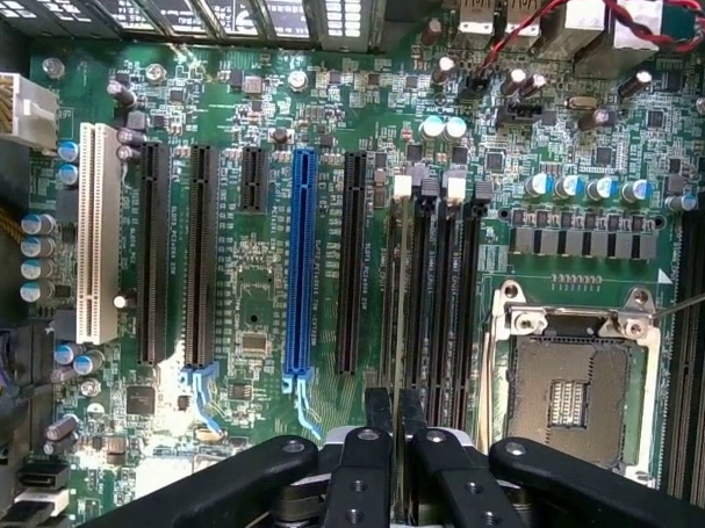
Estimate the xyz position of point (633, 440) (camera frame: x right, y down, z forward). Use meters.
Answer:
(0.121, 0.076, 0.193)

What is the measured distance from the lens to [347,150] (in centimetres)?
18.8

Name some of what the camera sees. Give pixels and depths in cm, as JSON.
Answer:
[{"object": "bright blue socket", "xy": [299, 261], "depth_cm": 18.4}, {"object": "silver processor socket", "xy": [570, 390], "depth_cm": 19.1}, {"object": "ram", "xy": [400, 293], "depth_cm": 17.8}, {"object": "motherboard", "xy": [252, 337], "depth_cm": 19.0}]

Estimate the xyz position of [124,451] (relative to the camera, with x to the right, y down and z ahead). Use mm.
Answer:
(-96, 79, 190)

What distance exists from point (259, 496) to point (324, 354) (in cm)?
10.0

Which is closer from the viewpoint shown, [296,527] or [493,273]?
[296,527]

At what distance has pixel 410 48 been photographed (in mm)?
187

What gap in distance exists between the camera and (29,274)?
7.07 inches

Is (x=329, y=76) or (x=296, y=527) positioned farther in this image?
(x=329, y=76)

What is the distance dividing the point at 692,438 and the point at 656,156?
0.122 metres

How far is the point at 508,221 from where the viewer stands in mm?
189

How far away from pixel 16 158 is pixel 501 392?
0.723 feet

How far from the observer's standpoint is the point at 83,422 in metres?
0.190

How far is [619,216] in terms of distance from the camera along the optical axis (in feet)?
0.622

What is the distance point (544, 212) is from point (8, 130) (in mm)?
205

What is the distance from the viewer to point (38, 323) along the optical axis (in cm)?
17.9

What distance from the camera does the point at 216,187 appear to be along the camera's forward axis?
0.607 ft

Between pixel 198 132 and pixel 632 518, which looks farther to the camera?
pixel 198 132
